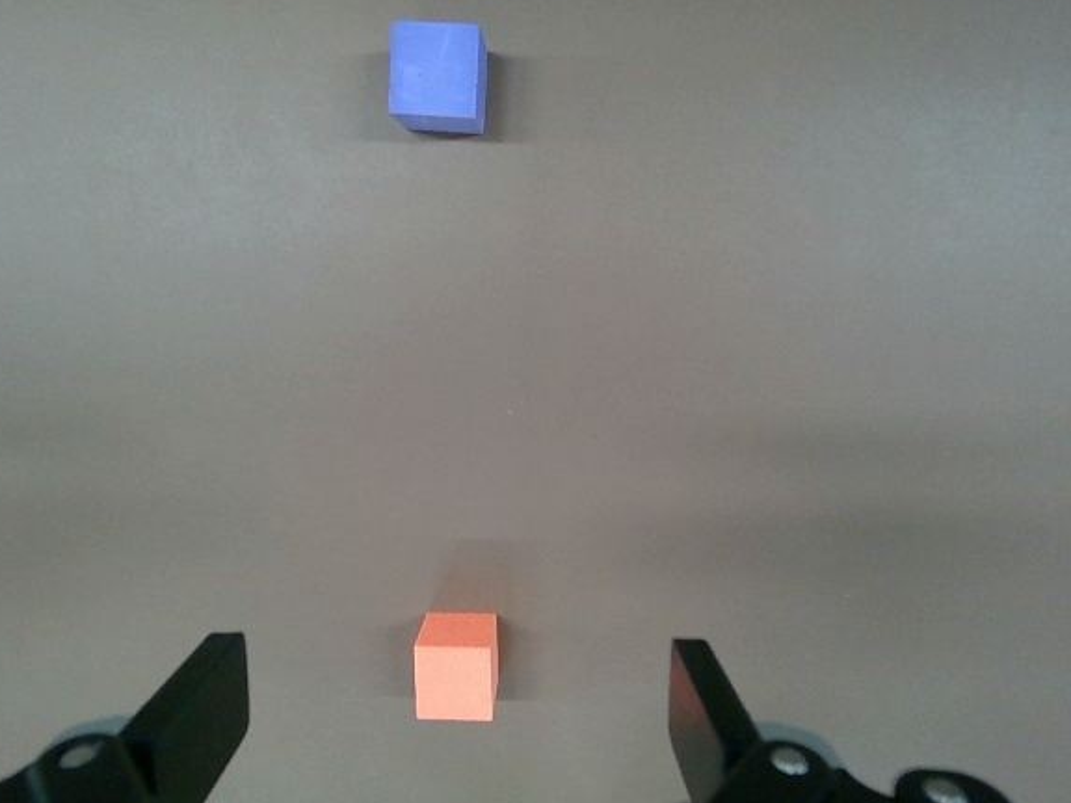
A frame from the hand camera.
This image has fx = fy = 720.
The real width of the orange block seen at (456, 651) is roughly 6.4 centimeters.
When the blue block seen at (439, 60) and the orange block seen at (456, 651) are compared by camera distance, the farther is the orange block.
